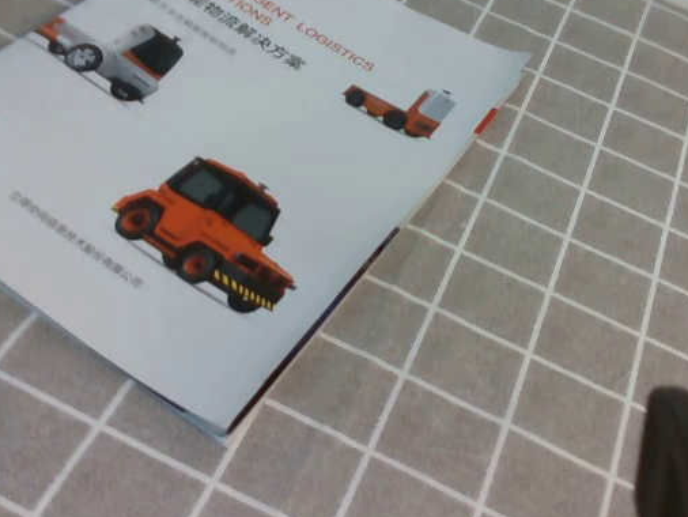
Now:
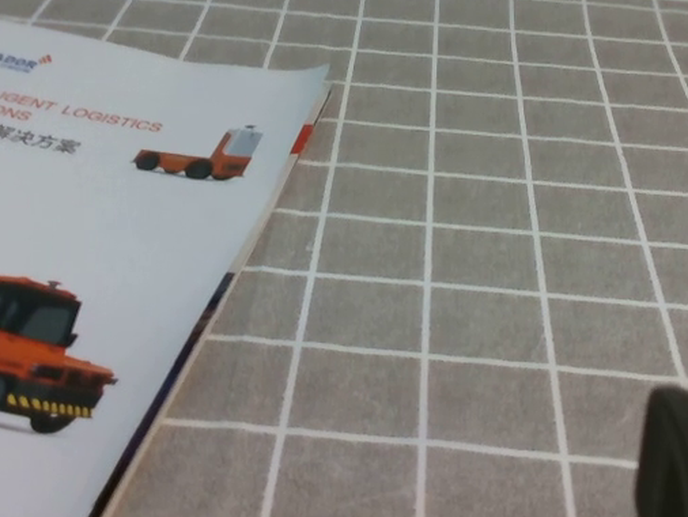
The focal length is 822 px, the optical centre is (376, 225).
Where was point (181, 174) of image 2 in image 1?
[379, 119]
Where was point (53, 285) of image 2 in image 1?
[262, 187]
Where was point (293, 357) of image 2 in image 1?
[426, 317]
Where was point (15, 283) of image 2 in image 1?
[235, 176]
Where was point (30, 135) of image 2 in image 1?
[268, 41]
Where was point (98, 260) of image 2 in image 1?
[299, 179]
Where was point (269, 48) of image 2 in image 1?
[480, 15]
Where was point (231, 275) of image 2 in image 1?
[398, 230]
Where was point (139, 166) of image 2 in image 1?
[347, 100]
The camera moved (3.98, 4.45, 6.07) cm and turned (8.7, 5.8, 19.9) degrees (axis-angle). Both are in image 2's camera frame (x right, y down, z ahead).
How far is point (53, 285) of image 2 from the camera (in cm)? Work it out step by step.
In image 1: (262, 187)
Lens distortion: small
Without the rotation = (262, 187) rotated by (-8.7, -5.8, -19.9) degrees = (191, 367)
Disparity in x = 191 - 53 = 138 px
Pixels from centre = 191 - 376 = -185 px
Depth = (focal length * move right - pixels from centre * move ahead) / disparity = (822 * 3.98 - (-185) * 6.07) / 138 = (3271.56 - (-1122.95)) / 138 = 4394.51 / 138 = 31.8 cm
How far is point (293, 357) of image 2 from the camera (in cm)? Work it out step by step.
In image 1: (426, 317)
Lens distortion: small
Without the rotation = (426, 317) rotated by (-8.7, -5.8, -19.9) degrees = (395, 435)
Disparity in x = 395 - 293 = 102 px
Pixels from centre = 395 - 376 = 19 px
Depth = (focal length * move right - pixels from centre * move ahead) / disparity = (822 * 3.98 - 19 * 6.07) / 102 = (3271.56 - 115.33) / 102 = 3156.23 / 102 = 30.9 cm
